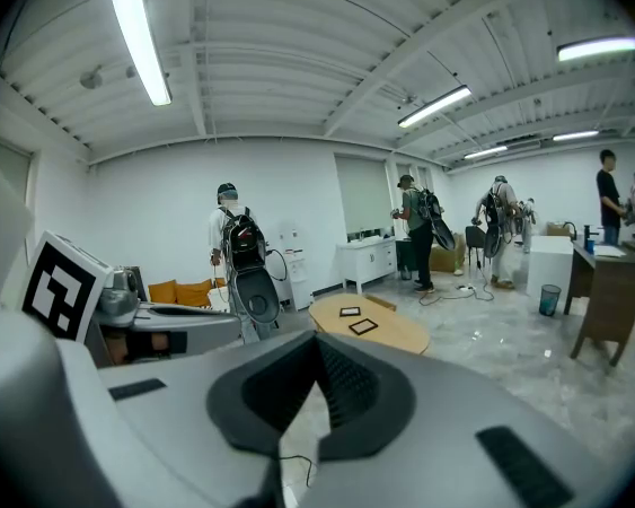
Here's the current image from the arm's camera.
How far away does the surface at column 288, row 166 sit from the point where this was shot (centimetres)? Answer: Approx. 247 cm
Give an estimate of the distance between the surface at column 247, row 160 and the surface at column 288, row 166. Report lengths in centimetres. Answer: Approx. 62 cm
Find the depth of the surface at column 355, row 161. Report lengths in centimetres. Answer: Approx. 318 cm
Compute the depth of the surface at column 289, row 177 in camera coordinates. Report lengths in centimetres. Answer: Approx. 248 cm
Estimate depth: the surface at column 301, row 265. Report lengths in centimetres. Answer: Approx. 235 cm
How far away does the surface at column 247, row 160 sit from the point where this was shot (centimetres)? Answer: Approx. 220 cm
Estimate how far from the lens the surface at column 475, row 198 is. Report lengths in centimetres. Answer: Approx. 384 cm
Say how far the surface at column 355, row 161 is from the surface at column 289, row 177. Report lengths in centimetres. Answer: Approx. 156 cm
